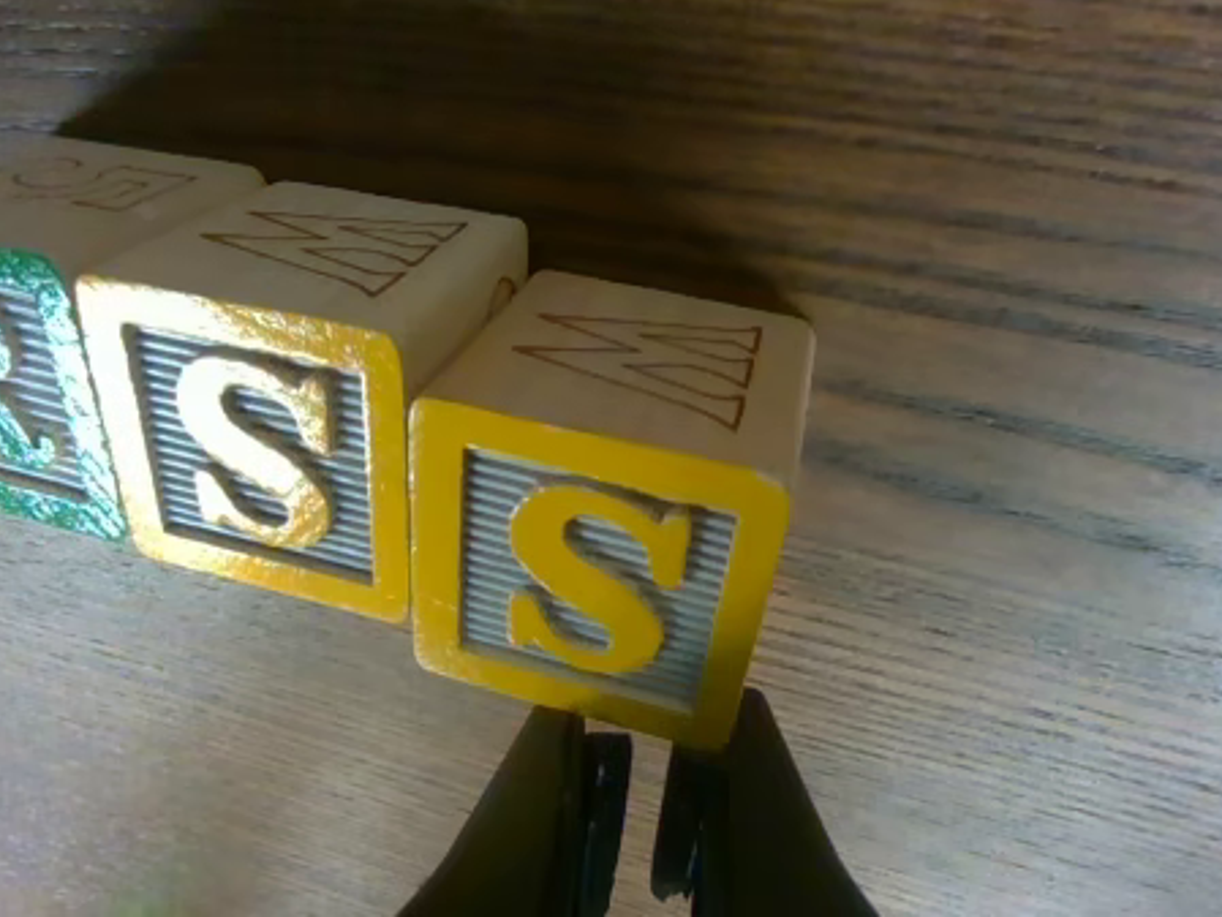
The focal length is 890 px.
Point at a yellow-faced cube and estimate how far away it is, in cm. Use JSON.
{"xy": [608, 428], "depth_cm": 6.9}
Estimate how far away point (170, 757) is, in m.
0.163
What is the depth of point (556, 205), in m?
0.092
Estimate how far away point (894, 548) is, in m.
0.101
